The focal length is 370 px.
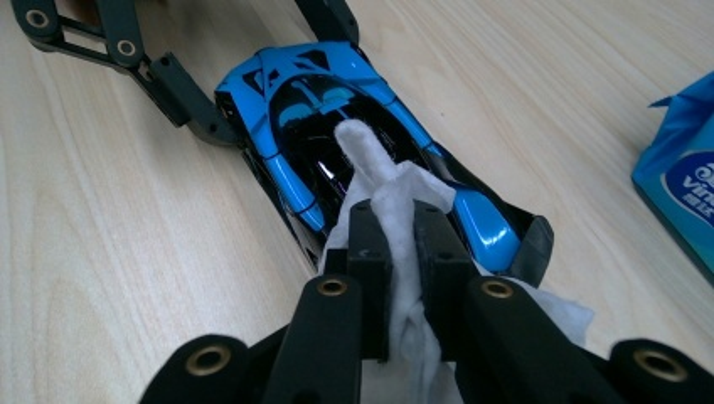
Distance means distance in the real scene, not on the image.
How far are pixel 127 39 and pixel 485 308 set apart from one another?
5.30 inches

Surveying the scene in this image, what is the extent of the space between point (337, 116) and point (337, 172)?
0.107 feet

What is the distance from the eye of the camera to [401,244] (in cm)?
9.0

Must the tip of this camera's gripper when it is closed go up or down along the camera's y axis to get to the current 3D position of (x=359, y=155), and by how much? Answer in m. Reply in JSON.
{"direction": "up", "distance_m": 0.023}

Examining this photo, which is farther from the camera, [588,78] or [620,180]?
[588,78]

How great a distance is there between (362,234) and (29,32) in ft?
0.384

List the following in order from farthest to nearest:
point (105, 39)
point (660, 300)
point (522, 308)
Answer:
point (660, 300), point (105, 39), point (522, 308)

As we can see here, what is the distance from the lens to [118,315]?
0.126m

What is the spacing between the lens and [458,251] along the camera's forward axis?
0.077 metres

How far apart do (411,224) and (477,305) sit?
0.032 meters

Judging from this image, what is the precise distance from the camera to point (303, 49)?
6.45 inches

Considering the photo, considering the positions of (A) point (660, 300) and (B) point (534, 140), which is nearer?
(A) point (660, 300)

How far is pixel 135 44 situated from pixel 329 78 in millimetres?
71

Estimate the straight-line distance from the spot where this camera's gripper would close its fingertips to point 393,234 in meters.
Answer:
0.021

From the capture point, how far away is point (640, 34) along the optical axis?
227 millimetres

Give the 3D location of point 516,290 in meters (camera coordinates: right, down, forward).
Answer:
(0.030, 0.016, 0.069)

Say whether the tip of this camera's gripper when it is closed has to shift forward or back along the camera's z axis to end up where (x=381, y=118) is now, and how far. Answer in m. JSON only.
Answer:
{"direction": "forward", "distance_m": 0.037}

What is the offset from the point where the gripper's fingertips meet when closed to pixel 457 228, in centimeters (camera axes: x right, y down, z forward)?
(2.2, -0.1, 0.0)

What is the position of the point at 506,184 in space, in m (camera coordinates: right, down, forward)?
(0.068, -0.009, 0.165)

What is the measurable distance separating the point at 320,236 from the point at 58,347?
0.311 ft

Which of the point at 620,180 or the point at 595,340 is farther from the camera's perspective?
the point at 620,180

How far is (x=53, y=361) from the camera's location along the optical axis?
0.118 m

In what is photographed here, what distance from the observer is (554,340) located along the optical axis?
2.20 inches

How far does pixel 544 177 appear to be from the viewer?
0.168m

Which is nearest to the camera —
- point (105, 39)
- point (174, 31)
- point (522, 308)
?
point (522, 308)

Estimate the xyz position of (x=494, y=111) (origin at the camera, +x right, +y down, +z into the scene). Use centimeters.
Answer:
(7.1, -4.7, 18.5)

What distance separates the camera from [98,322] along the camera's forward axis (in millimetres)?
124
